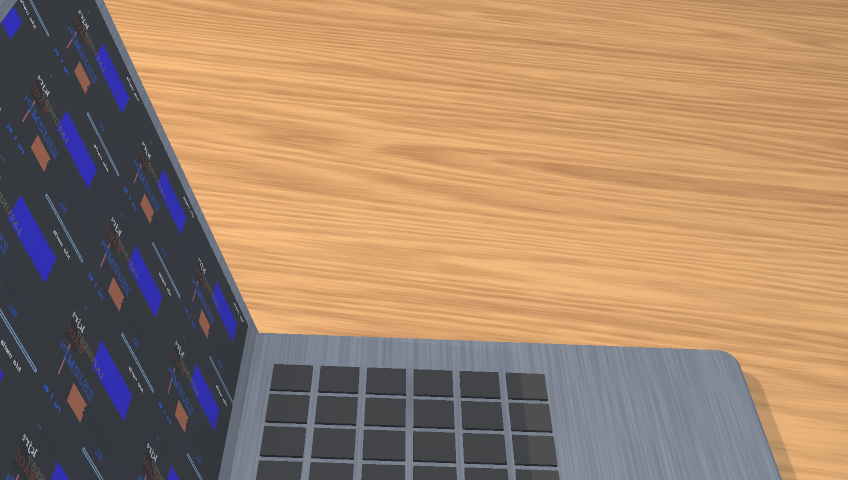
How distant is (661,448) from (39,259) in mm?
247

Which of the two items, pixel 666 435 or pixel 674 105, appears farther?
pixel 674 105

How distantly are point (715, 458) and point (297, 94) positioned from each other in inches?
14.76

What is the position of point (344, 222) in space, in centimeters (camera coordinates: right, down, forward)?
(-4.0, -0.9, 61.3)

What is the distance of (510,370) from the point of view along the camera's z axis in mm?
499

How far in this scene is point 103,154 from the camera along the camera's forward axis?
397 mm

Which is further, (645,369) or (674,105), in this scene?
(674,105)

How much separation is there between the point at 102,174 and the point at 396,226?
23.8 cm

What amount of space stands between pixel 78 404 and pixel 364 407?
15.8cm

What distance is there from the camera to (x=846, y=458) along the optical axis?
1.582ft

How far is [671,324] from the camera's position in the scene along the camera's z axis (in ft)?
1.81

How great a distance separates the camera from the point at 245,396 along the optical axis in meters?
0.48

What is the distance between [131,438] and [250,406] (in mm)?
110

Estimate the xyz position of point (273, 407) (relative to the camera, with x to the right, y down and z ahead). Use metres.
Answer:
(-0.059, 0.065, 0.470)

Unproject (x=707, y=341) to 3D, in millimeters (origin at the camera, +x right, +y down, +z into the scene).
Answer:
(128, 46, 544)

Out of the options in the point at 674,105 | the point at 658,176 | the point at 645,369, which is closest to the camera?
the point at 645,369

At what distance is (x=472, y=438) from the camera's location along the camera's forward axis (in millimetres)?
461

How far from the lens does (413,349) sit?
0.51m

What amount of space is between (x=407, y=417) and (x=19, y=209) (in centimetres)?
19.1

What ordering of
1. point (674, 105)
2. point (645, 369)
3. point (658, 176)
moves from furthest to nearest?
point (674, 105) → point (658, 176) → point (645, 369)

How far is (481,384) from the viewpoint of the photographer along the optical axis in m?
0.49

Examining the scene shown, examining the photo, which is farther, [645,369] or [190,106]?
[190,106]

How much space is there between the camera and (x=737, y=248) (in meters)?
0.61
